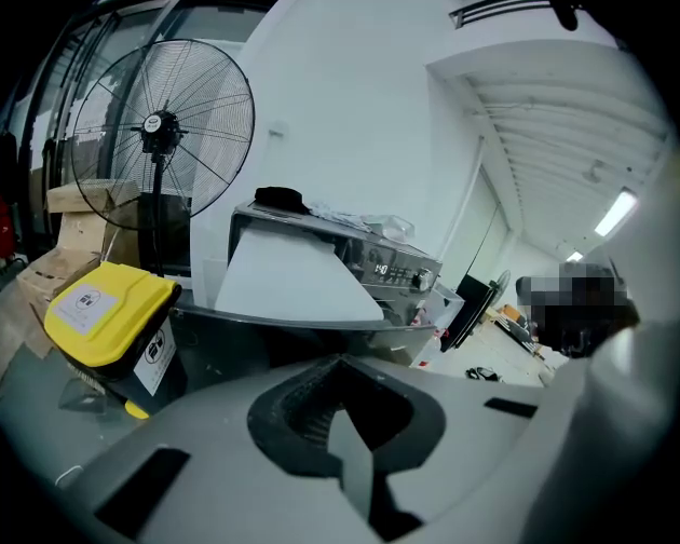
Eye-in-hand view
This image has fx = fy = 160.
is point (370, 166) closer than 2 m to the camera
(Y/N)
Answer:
Y
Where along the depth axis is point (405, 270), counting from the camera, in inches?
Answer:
16.2 in
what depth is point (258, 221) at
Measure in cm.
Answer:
25.5 cm
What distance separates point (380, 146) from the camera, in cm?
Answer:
98.1 cm
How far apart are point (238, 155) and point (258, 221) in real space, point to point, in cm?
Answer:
56.8 cm
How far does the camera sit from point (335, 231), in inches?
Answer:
12.5 in
